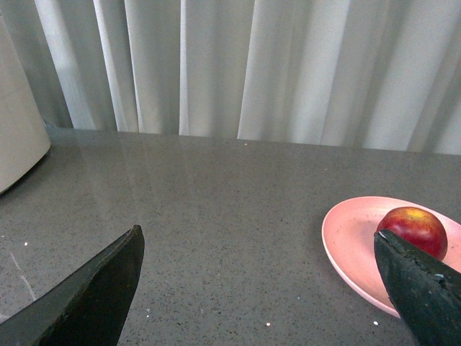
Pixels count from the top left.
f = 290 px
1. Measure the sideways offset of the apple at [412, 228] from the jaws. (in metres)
0.223 to the right
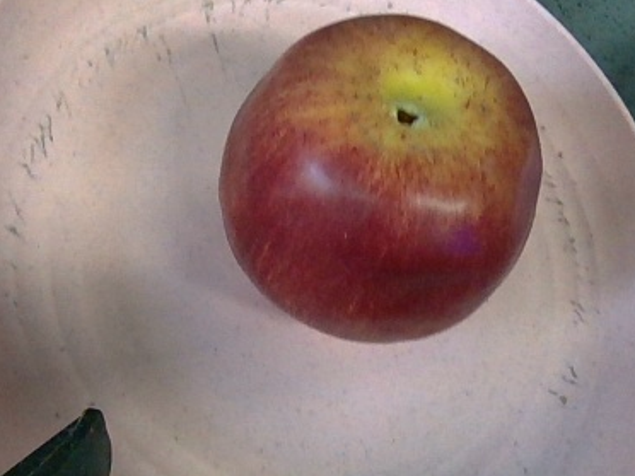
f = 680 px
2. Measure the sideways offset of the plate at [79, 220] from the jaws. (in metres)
0.075 to the left
